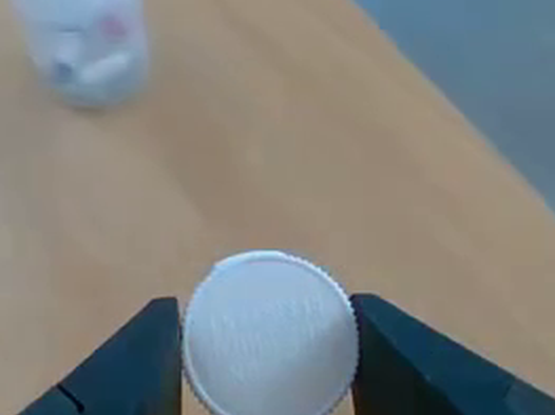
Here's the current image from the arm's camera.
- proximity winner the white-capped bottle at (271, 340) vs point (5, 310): The white-capped bottle at (271, 340)
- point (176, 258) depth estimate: 7 in
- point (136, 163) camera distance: 8 in
